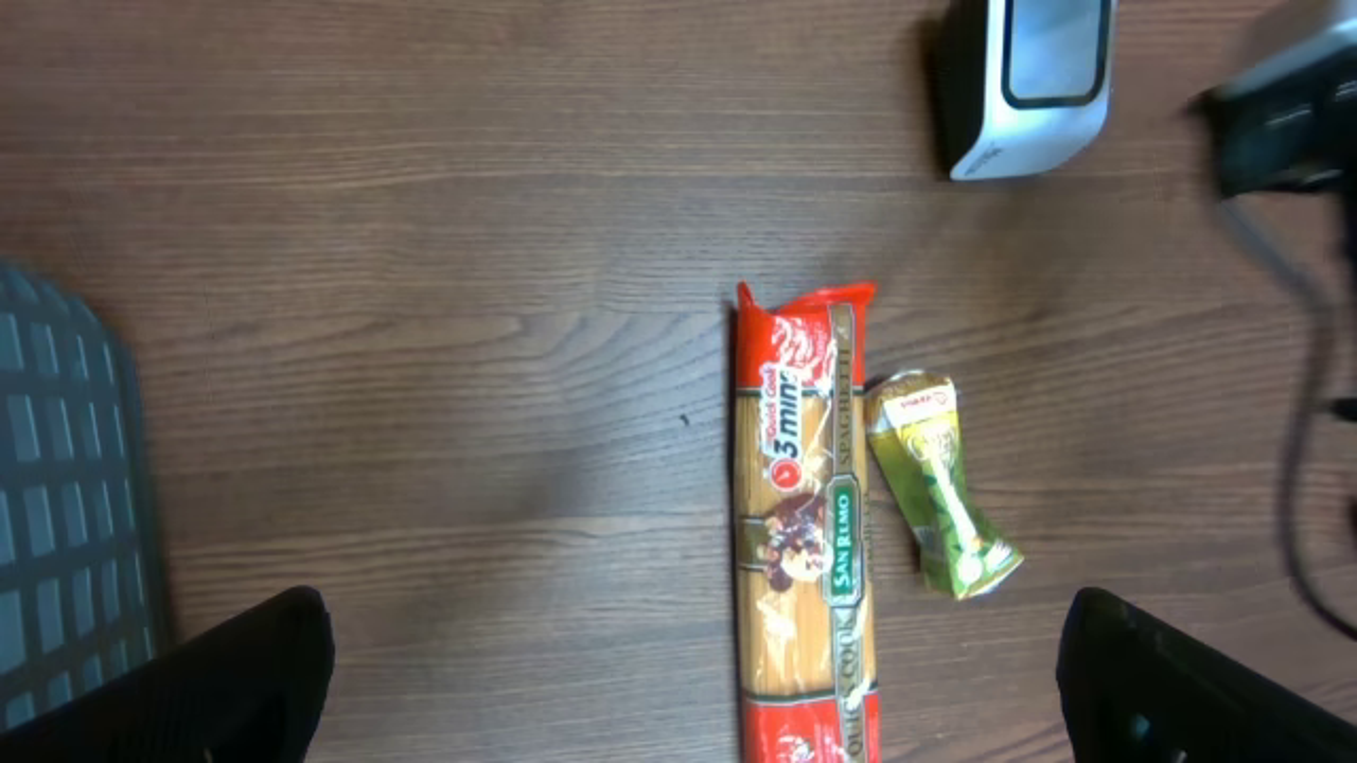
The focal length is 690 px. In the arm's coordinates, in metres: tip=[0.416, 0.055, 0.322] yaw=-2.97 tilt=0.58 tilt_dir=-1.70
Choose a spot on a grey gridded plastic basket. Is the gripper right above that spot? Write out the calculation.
Grey gridded plastic basket: pixel (81, 583)
Going straight down, the gripper lands at: (574, 490)
Error right in the picture ≈ -0.206 m
Error up in the picture ≈ -0.033 m
Picture right, in the arm's axes = (cos(yaw), sin(yaw)) = (cos(-2.97), sin(-2.97)) = (-0.985, -0.171)
Picture up, in the arm's axes = (-sin(yaw), cos(yaw)) = (0.171, -0.985)
Move = error right × picture right + error up × picture up = -0.206 × (-0.985, -0.171) + (-0.033) × (0.171, -0.985) = (0.197, 0.068) m
Goal = tip + move = (0.416, 0.055) + (0.197, 0.068) = (0.613, 0.123) m
Distance to move = √(0.197² + 0.068²) = 0.208 m
Lined up (within 0.02 m)? 0.208 ≥ 0.02, so no
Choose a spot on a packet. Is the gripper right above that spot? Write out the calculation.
Packet: pixel (967, 554)
Going straight down, the gripper lands at: (574, 490)
Error right in the picture ≈ 0.224 m
Error up in the picture ≈ -0.033 m
Picture right, in the arm's axes = (cos(yaw), sin(yaw)) = (cos(-2.97), sin(-2.97)) = (-0.985, -0.171)
Picture up, in the arm's axes = (-sin(yaw), cos(yaw)) = (0.171, -0.985)
Move = error right × picture right + error up × picture up = 0.224 × (-0.985, -0.171) + (-0.033) × (0.171, -0.985) = (-0.226, -0.006) m
Goal = tip + move = (0.416, 0.055) + (-0.226, -0.006) = (0.190, 0.049) m
Distance to move = √((-0.226)² + (-0.006)²) = 0.226 m
Lined up (within 0.02 m)? 0.226 ≥ 0.02, so no
